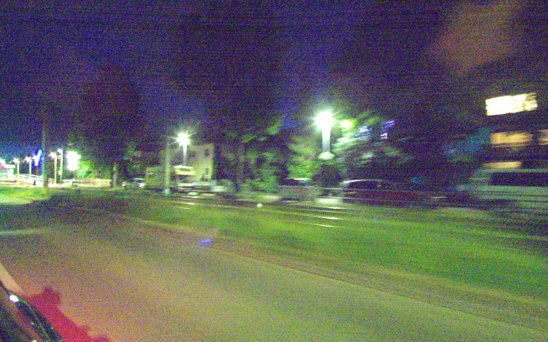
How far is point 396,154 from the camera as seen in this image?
19.6 m

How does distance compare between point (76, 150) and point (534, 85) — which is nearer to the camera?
point (534, 85)

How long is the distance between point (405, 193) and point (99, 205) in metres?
13.2

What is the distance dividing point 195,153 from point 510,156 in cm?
3923

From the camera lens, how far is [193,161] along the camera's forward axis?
47.4m

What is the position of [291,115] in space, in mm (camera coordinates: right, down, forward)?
(1726, -5230, 28320)

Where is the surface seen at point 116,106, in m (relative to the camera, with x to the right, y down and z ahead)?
(-17.71, -7.10, 32.69)

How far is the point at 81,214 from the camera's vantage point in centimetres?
1050

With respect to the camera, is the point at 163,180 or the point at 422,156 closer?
the point at 422,156

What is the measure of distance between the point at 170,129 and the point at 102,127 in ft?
41.3

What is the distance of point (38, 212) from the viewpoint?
11.4 metres

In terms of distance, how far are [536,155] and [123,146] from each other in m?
39.5

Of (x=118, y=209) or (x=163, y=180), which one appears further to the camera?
(x=163, y=180)

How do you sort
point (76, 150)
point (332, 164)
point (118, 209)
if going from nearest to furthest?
point (118, 209)
point (332, 164)
point (76, 150)

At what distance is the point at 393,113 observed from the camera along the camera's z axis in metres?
21.9

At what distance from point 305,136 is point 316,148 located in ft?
5.15

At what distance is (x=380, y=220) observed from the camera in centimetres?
952

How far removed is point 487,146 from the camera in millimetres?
24137

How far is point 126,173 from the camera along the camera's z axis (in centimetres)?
5035

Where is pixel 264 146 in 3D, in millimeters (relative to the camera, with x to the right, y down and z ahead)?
(-963, -2485, 30002)

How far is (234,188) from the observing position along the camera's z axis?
20.9m

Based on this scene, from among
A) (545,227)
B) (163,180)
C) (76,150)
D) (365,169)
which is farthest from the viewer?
(76,150)

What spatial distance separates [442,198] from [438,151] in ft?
21.2
